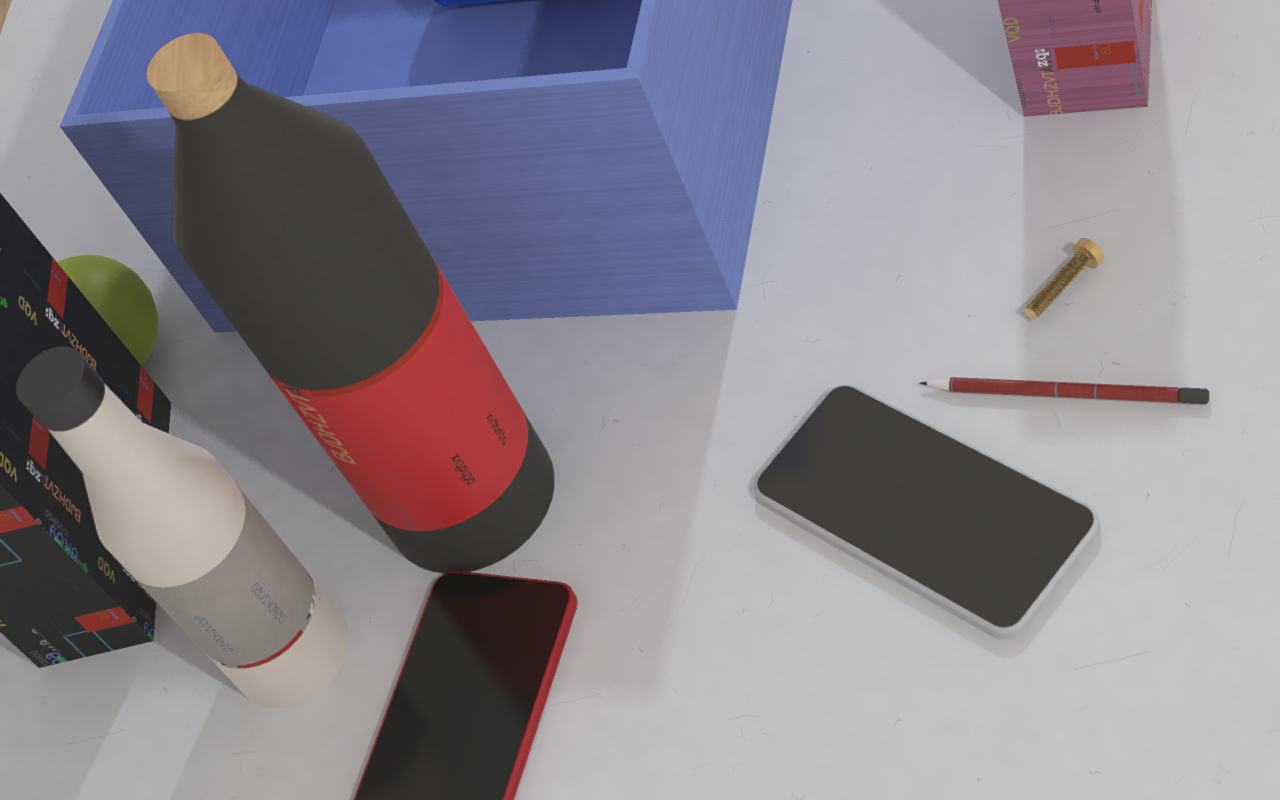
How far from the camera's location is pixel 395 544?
102.8 centimetres

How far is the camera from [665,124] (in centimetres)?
96.8

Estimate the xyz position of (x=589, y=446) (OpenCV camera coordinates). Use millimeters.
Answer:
(-25, 23, 1043)

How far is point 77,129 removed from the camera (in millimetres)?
1035

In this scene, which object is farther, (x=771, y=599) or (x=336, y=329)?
(x=771, y=599)

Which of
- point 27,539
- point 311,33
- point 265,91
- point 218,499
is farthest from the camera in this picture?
point 311,33

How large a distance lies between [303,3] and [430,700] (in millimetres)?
480

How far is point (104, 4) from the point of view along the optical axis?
136.9 cm

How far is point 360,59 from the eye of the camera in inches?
49.52

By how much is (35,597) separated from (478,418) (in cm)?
23.9

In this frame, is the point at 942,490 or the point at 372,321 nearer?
the point at 372,321

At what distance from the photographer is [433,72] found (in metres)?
1.232

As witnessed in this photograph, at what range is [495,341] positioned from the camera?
110.1cm

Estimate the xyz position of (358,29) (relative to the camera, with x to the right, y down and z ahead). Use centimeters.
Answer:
(-16.9, -22.3, 127.4)

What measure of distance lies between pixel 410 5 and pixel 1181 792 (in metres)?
0.677

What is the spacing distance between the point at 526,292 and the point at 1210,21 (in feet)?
1.232

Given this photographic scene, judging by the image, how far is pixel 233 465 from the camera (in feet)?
3.627

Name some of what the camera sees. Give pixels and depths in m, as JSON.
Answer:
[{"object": "bolt", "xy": [1066, 275], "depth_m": 1.004}, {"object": "phone", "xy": [928, 510], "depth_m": 0.954}]
